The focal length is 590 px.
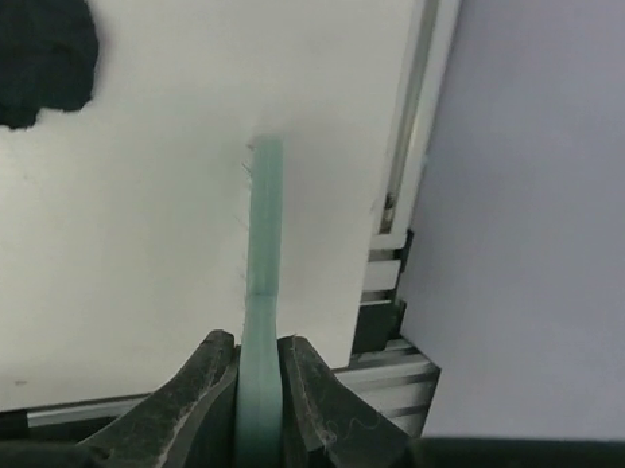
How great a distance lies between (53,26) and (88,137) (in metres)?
0.053

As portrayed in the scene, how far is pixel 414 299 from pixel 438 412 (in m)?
0.079

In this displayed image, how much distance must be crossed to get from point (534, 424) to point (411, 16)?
22.0 centimetres

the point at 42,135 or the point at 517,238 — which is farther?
the point at 517,238

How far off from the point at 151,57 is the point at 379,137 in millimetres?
122

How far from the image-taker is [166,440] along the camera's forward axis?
0.072 meters

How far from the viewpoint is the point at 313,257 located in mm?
329

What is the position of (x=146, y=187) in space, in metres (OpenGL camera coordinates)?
(-0.079, 0.022, -0.275)

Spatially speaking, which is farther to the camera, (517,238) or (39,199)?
(517,238)

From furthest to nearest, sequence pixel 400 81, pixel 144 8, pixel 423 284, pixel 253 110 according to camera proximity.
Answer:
pixel 423 284, pixel 400 81, pixel 253 110, pixel 144 8

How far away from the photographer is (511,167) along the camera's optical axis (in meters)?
0.319

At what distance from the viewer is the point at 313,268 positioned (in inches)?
13.07

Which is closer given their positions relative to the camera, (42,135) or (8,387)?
(42,135)

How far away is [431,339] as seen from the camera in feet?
1.308

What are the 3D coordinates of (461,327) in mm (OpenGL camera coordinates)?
(91, -58, -367)

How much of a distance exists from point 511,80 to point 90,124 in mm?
211

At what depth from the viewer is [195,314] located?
0.317 metres

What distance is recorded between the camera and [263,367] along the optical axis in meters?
0.109

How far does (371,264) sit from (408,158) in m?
0.068

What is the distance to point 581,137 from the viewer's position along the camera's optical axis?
27.6 centimetres

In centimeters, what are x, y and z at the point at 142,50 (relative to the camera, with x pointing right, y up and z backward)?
(-7.3, 7.8, -24.8)

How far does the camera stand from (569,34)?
0.911ft

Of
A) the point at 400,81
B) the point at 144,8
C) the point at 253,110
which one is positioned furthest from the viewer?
the point at 400,81
